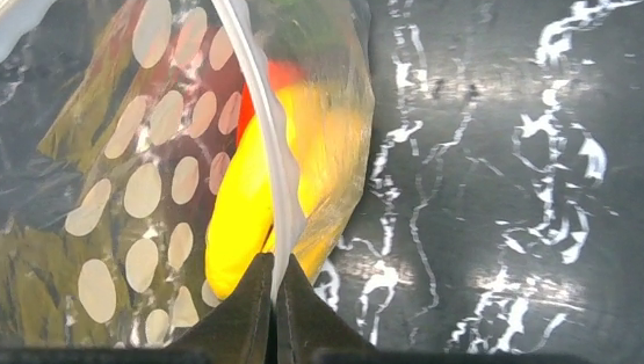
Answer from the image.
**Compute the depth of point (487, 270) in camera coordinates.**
33.7 cm

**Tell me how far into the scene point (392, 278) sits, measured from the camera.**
35.0 cm

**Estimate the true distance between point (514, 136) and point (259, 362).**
29.2 cm

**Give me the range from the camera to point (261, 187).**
15.9 cm

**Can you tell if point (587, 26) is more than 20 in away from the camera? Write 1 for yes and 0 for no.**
0

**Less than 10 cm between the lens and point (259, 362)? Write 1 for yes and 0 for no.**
1

